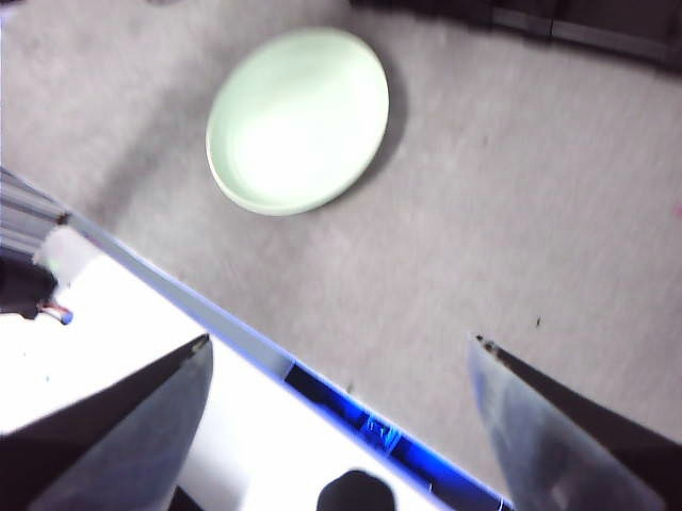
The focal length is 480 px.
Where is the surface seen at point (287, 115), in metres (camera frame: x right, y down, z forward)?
(-0.066, -0.147, 0.510)

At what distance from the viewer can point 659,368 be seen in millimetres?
339

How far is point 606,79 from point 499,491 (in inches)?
13.45

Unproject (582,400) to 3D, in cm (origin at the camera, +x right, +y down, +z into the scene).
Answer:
(4.7, 3.0, 9.7)

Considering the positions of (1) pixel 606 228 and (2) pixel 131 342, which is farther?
(2) pixel 131 342

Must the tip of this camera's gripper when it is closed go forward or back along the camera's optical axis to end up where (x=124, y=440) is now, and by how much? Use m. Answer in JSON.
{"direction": "back", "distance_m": 0.049}

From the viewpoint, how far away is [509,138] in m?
0.420

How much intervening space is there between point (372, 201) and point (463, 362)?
16.7 centimetres

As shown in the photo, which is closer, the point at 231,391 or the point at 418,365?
the point at 418,365

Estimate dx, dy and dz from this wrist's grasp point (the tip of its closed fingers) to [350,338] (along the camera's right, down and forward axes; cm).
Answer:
(0.1, 4.8, 29.0)

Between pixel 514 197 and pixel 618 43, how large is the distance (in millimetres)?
150

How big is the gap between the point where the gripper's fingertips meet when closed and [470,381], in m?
0.274

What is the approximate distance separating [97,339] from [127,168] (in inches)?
7.88

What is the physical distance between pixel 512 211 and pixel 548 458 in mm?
332

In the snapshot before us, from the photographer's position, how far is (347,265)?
0.443m

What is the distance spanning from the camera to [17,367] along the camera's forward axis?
54.4cm

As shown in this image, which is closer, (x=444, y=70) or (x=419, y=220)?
(x=419, y=220)

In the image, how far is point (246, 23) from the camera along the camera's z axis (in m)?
0.570

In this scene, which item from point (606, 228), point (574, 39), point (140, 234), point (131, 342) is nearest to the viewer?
point (606, 228)

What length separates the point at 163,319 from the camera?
49.7 centimetres

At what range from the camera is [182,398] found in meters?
0.107

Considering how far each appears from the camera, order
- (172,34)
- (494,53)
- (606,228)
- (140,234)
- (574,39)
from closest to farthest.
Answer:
(606,228), (574,39), (494,53), (140,234), (172,34)

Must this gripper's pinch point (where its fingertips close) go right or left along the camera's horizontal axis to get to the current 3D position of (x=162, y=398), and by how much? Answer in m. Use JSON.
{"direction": "left", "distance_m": 0.038}

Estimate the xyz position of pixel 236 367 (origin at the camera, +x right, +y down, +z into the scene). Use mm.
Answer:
(-108, 109, 458)

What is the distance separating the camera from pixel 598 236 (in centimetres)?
37.5

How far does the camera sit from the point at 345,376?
0.416 m

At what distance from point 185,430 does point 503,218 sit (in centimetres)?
34.4
